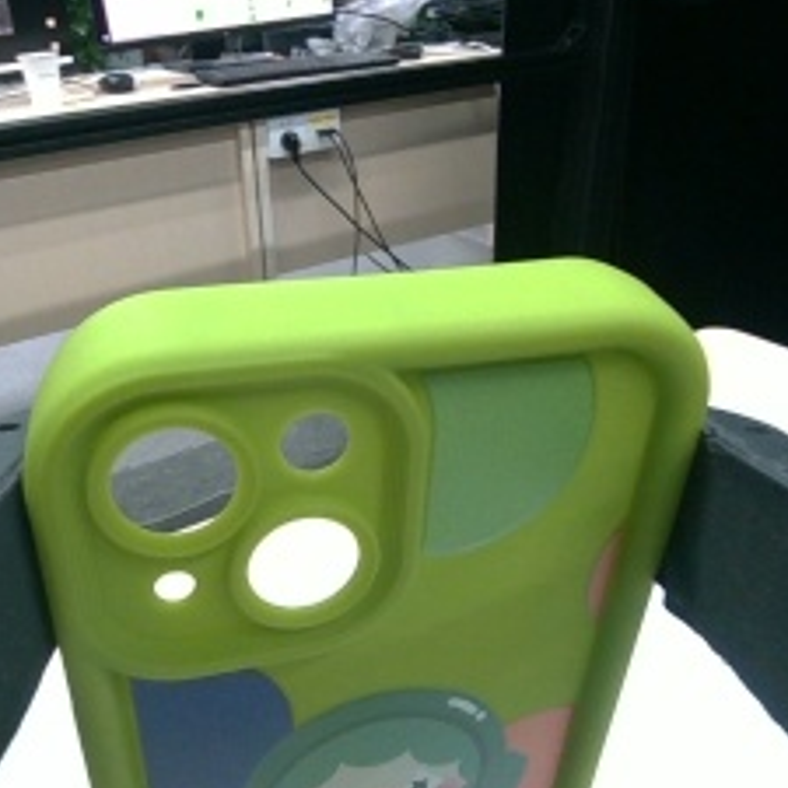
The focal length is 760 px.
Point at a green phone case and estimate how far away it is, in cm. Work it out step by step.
Pixel: (362, 534)
Edges: (36, 535), (667, 535)
Apparent span = 667 − 36 = 631 px
Physical span ≈ 7.3 cm
Distance = focal length × physical span / apparent span = 760 × 7.3 / 631 = 8.8 cm
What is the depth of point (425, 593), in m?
0.090
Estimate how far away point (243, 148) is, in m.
1.559
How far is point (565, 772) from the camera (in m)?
0.117
